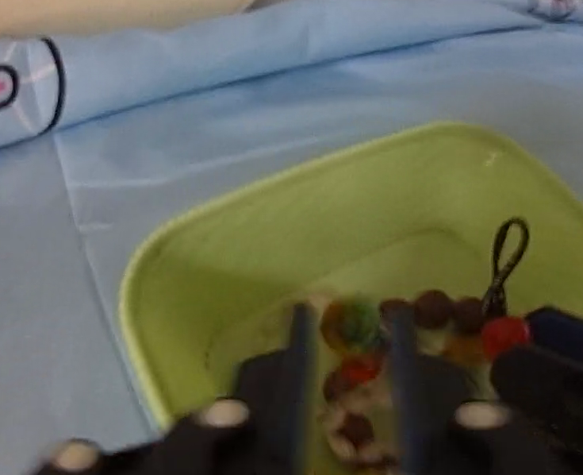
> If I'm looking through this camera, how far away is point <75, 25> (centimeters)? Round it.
The depth is 23cm.
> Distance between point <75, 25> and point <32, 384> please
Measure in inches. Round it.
About 7in apart.
